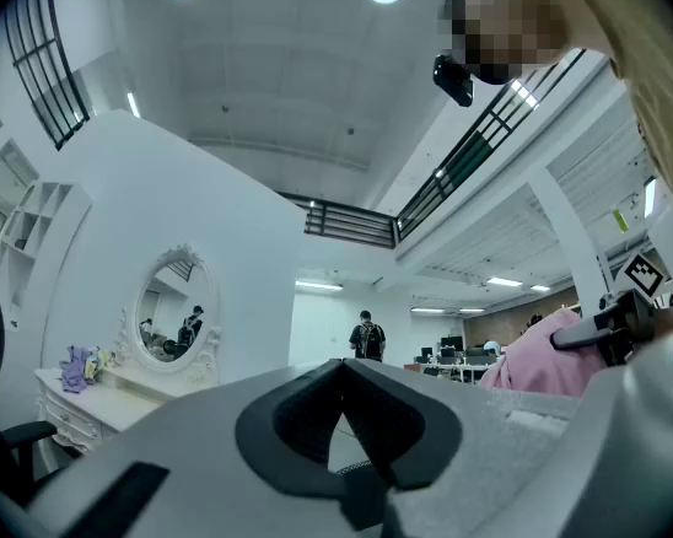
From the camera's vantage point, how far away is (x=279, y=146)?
15.404ft

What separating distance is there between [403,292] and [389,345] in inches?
56.30

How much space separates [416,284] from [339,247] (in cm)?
240.9

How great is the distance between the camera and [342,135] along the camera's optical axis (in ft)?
14.388

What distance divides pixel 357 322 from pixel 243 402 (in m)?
4.188

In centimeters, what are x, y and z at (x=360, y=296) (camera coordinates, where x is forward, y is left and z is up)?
(431.8, -56.1, -65.4)

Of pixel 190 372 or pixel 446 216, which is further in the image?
pixel 446 216

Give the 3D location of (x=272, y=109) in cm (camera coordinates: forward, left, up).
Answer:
(373.8, 168.1, 404.8)

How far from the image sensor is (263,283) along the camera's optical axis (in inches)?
42.82

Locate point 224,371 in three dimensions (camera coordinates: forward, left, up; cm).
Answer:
(82.9, 59.2, -54.0)

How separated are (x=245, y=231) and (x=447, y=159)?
3156mm

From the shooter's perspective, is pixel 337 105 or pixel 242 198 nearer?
pixel 242 198

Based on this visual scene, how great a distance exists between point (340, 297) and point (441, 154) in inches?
175.65

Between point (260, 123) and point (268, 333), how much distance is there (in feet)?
18.128

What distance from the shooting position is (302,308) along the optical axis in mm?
3872

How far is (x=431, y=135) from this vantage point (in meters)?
3.462

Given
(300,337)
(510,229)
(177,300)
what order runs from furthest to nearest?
(300,337), (510,229), (177,300)

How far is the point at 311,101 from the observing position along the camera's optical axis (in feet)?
11.700

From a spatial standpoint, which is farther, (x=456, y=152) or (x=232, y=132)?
(x=232, y=132)

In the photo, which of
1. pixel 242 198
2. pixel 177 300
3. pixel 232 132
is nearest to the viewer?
pixel 177 300

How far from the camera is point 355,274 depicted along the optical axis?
394.4 centimetres

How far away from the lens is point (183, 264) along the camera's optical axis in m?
0.981

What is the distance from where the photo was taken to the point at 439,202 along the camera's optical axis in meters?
2.597
